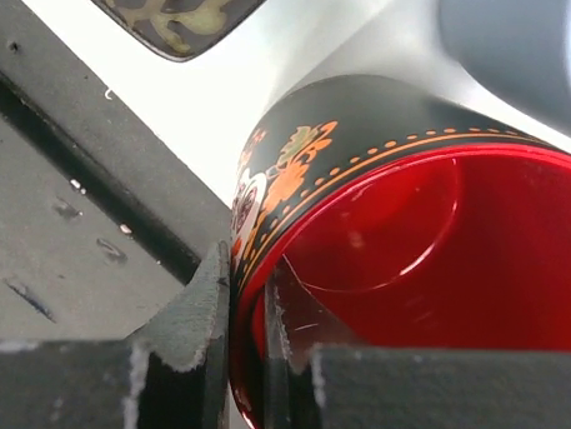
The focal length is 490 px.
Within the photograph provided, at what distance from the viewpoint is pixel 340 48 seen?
19.8 centimetres

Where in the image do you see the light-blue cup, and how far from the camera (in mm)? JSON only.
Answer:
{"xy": [547, 8], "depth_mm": 108}

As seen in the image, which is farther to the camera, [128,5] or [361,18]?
[361,18]

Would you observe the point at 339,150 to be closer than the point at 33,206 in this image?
Yes

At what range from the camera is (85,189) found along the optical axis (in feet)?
0.701

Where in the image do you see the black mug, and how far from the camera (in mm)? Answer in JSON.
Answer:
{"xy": [385, 133], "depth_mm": 115}

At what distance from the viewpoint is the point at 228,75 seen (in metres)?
0.199

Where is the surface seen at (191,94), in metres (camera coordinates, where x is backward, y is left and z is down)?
(-0.201, 0.039, -0.050)

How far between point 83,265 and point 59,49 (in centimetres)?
9.8

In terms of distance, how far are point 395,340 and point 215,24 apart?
130 mm

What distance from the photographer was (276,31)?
0.194 metres

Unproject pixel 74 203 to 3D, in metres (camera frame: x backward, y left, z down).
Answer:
(-0.213, 0.095, -0.005)

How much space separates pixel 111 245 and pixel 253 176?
108mm

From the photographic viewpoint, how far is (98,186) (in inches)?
8.47

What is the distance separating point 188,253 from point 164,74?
84mm

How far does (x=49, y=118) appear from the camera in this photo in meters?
0.205

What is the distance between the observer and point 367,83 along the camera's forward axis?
0.177m

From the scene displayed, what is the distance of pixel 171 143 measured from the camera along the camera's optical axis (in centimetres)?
20.9
